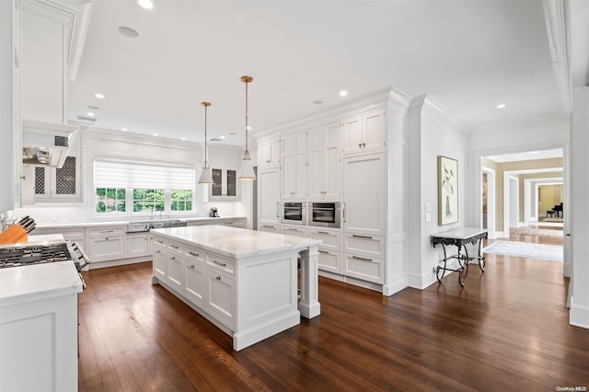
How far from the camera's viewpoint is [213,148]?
7.14 m

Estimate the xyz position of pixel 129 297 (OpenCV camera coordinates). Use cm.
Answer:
(-214, 132, 370)

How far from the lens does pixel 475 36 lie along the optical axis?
2471 mm

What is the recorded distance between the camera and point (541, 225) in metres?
13.0

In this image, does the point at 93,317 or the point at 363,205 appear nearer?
the point at 93,317

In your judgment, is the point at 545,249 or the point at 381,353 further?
the point at 545,249

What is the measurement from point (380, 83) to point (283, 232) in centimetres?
299

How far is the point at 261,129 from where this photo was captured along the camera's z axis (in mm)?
5633

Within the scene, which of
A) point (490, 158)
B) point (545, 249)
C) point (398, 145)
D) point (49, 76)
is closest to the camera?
point (49, 76)

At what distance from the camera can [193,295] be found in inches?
124

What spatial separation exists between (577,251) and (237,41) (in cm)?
389

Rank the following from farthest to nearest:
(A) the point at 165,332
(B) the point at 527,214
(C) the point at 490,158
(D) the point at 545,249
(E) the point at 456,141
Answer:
(B) the point at 527,214
(C) the point at 490,158
(D) the point at 545,249
(E) the point at 456,141
(A) the point at 165,332

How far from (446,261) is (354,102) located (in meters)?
3.09

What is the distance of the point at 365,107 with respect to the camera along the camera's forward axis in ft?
13.2

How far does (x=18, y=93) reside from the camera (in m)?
1.52

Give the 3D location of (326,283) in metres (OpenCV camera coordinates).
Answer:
(0.48, 1.32, 4.29)

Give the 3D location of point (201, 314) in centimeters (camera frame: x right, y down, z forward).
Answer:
(-101, 128, 310)

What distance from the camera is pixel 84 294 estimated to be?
3.86 metres

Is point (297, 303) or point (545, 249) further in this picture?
point (545, 249)

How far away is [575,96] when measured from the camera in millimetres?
2863

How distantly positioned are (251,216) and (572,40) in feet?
20.7

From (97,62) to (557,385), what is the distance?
15.6 ft

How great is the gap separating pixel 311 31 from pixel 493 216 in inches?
367
